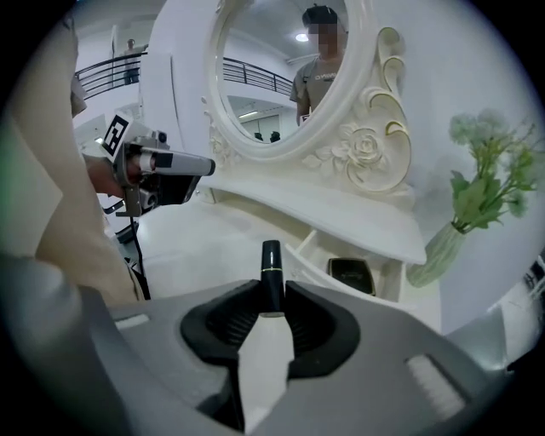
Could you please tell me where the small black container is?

In the open drawer

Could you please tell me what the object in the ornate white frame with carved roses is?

It is a mirror.

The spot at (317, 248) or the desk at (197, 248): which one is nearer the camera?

spot at (317, 248)

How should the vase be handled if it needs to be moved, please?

Grip it gently around its body and keep it upright so that it doesn't tip or spill.

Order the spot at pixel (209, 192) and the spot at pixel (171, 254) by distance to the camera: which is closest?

spot at pixel (171, 254)

